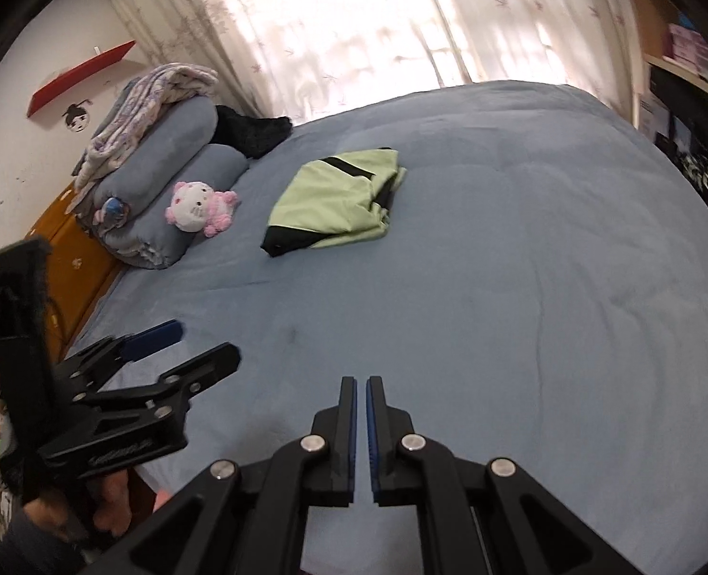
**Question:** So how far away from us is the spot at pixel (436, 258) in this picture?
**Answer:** about 16.5 inches

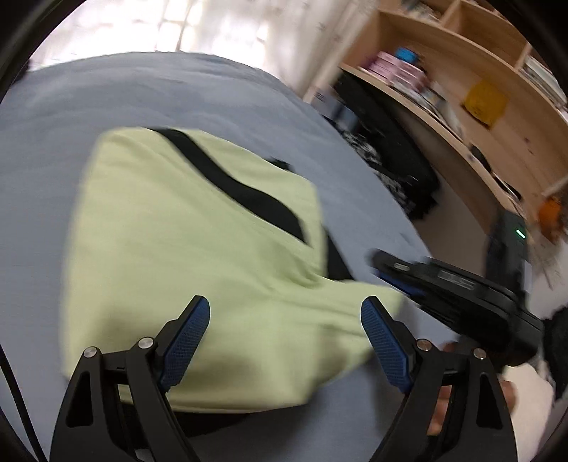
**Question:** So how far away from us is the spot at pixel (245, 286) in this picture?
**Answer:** about 6.8 inches

